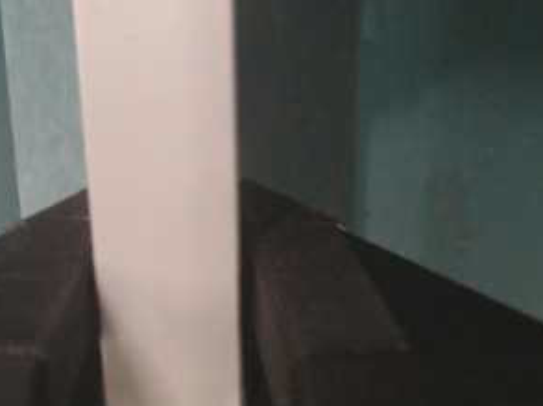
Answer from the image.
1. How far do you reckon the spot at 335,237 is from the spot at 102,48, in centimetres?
3.2 centimetres
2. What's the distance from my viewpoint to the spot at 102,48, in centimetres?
11.0 centimetres
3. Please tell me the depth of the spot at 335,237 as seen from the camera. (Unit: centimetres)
12.5 centimetres
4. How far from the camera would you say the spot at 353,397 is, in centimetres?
8.6 centimetres
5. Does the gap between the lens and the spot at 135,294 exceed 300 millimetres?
No
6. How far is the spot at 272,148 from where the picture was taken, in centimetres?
17.9 centimetres
